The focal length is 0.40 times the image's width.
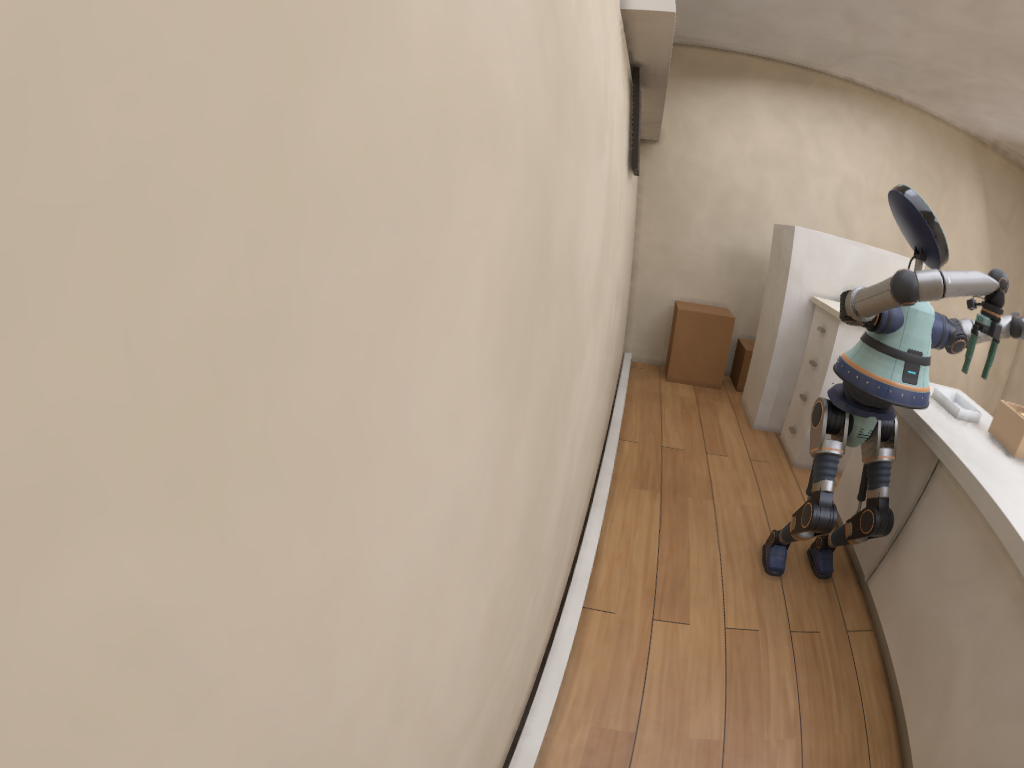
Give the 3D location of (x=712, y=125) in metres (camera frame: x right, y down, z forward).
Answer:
(1.570, -2.024, 2.490)

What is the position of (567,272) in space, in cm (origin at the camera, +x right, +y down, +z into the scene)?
(6.2, -12.5, 44.6)

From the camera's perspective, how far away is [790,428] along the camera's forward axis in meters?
2.11

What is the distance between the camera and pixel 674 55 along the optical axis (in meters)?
2.33

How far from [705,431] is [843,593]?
4.545 feet

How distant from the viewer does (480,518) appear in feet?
0.89

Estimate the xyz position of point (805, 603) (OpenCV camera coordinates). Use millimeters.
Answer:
(1168, 874, 1168)

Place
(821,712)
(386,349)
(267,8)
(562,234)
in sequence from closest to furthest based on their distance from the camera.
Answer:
(267,8) < (386,349) < (562,234) < (821,712)

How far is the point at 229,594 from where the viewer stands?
78mm

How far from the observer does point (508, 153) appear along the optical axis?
21.7 centimetres

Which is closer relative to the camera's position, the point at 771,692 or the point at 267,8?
the point at 267,8

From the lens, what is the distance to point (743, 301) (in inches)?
116.98

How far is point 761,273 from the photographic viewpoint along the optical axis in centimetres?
282.9

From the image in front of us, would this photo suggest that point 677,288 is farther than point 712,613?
Yes

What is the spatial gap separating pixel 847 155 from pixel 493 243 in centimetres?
378.8

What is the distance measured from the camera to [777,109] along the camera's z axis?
223.4cm

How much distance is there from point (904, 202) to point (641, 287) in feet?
8.33

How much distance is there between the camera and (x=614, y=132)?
2.635 feet

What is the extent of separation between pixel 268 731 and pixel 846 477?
2.27 meters

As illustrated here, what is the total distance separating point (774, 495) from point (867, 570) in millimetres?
708

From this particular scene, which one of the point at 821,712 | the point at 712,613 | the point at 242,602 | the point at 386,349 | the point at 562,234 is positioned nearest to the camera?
the point at 242,602

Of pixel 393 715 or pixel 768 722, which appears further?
pixel 768 722

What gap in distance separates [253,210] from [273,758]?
0.17 meters
